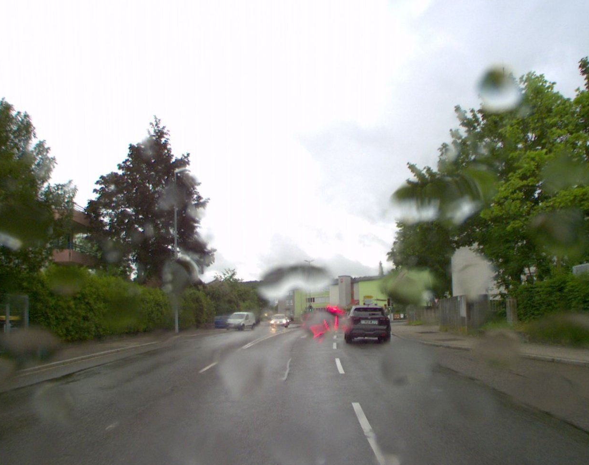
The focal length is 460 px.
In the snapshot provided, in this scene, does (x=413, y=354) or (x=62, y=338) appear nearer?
(x=413, y=354)

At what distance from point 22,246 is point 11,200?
191 cm

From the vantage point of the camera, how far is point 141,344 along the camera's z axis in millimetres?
20596

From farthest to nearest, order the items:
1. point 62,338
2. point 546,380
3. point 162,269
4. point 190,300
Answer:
1. point 190,300
2. point 162,269
3. point 62,338
4. point 546,380

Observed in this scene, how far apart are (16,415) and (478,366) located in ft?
31.0

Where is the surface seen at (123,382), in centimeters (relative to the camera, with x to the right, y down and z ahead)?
(-358, 309, 920)

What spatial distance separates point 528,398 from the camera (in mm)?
7127

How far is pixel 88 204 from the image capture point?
33.1 meters

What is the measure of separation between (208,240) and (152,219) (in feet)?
15.2

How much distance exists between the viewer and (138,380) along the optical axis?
9.50 metres

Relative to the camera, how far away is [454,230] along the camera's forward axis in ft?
74.8

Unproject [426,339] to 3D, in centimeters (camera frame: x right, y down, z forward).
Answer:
(544, 441, 1900)

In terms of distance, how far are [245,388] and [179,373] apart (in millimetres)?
2776

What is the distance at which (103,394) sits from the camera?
8002mm

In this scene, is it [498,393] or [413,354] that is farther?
[413,354]

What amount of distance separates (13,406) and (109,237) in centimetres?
3040

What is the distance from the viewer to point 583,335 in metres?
13.0

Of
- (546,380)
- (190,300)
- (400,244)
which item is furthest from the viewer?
(400,244)

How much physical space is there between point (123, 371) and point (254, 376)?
3.55 metres

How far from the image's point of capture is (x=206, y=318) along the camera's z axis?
40.6 meters

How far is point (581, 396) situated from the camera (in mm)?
7181

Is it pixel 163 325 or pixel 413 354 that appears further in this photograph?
pixel 163 325

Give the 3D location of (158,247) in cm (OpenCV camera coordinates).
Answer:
(-1093, 124, 3684)
